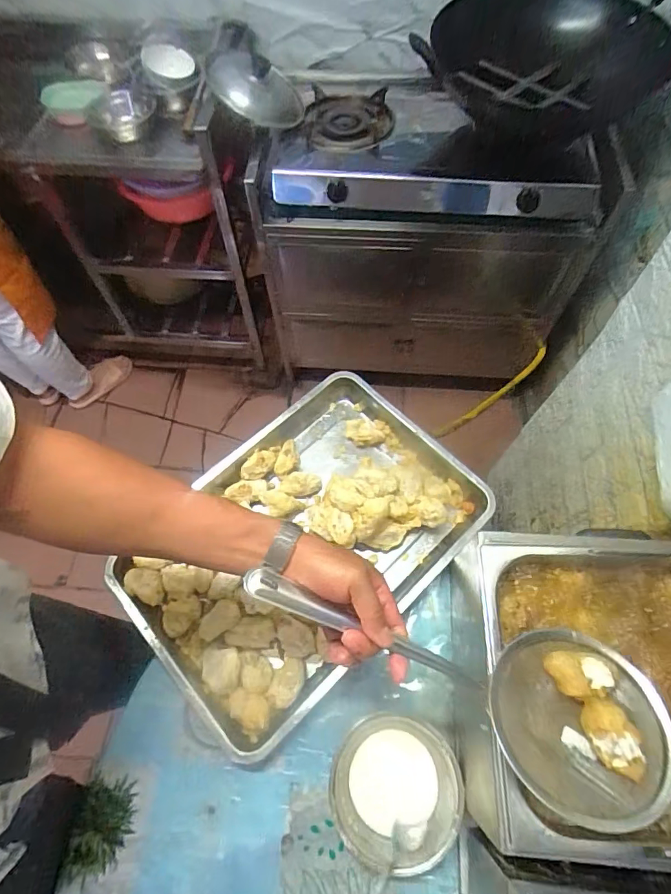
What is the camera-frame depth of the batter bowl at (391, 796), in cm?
53.3
